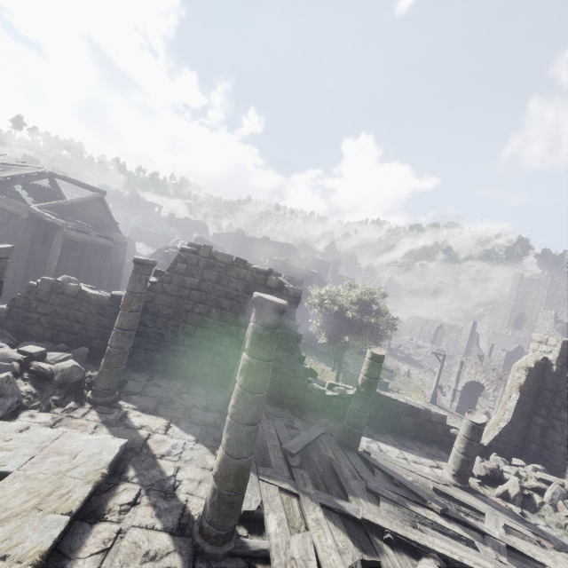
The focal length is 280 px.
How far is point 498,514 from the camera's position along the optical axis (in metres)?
7.62

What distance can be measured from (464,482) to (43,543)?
10218 millimetres

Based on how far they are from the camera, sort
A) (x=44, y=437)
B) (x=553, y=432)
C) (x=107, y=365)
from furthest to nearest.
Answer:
1. (x=553, y=432)
2. (x=107, y=365)
3. (x=44, y=437)

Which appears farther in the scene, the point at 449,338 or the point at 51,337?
the point at 449,338

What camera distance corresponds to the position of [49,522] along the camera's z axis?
376 cm

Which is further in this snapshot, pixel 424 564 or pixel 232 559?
pixel 424 564

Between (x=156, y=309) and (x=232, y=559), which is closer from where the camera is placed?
(x=232, y=559)

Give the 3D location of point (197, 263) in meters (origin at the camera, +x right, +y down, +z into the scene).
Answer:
(-3.15, -0.76, 10.34)

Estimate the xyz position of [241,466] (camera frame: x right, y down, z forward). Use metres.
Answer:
(-0.64, 2.79, 4.34)

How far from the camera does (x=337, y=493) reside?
20.6ft

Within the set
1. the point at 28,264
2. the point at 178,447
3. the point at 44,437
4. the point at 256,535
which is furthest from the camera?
the point at 28,264

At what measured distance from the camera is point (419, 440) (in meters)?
11.2

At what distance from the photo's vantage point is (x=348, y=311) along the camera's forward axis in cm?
2125

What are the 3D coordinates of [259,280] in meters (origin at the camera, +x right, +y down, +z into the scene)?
(-0.91, -0.12, 10.54)

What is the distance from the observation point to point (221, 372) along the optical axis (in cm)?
1043

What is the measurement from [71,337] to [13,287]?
421 inches

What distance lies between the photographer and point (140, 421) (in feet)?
23.2

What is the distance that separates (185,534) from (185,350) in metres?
6.33

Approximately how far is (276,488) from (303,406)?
5.11m

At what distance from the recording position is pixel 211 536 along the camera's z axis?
14.0 feet

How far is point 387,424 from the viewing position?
11133 millimetres

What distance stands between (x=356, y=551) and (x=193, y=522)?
9.30 feet

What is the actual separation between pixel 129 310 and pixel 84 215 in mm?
17815
